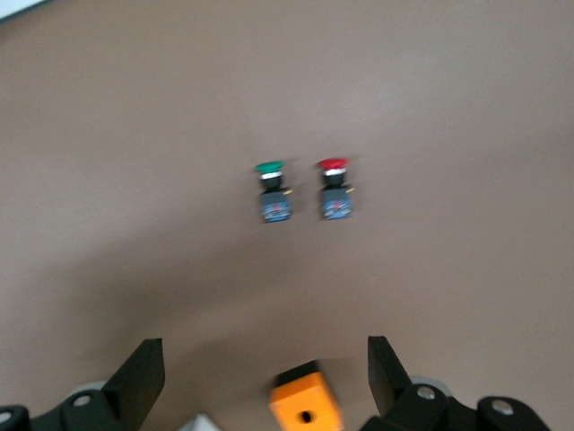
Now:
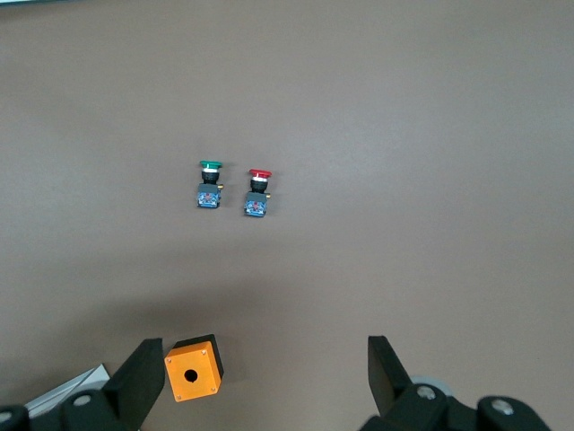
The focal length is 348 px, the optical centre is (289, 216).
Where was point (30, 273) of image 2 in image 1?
[99, 334]
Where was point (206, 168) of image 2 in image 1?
[265, 174]
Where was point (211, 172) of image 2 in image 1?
[272, 178]
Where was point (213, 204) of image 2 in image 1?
[285, 215]
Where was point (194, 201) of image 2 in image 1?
[259, 216]
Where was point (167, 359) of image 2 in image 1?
[273, 403]
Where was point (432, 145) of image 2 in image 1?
[556, 68]
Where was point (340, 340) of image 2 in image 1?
[468, 338]
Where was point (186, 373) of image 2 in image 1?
[301, 414]
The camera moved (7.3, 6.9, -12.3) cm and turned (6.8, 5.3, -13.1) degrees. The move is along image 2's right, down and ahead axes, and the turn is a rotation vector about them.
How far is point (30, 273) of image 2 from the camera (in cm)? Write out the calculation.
In image 1: (99, 334)
Lens distortion: small
Corrected for the turn = (99, 334) rotated by (-6.8, -5.3, 13.1) degrees = (16, 335)
Disparity in y = 335 − 273 = 62 px
Pixels from centre = 335 − 216 = 119 px
Depth = (focal length × move down − pixels from centre × move ahead) ÷ disparity = (348 × 6.9 − 119 × (-12.3)) ÷ 62 = (2401.2 − (-1463.7)) ÷ 62 = 3864.9 ÷ 62 = 62.3 cm
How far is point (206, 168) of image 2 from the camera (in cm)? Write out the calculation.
In image 1: (265, 174)
Lens distortion: small
Corrected for the turn = (265, 174) rotated by (-6.8, -5.3, 13.1) degrees = (238, 207)
Disparity in y = 207 − 168 = 39 px
Pixels from centre = 207 − 216 = -9 px
Depth = (focal length × move down − pixels from centre × move ahead) ÷ disparity = (348 × 6.9 − (-9) × (-12.3)) ÷ 39 = (2401.2 − 110.7) ÷ 39 = 2290.5 ÷ 39 = 58.7 cm
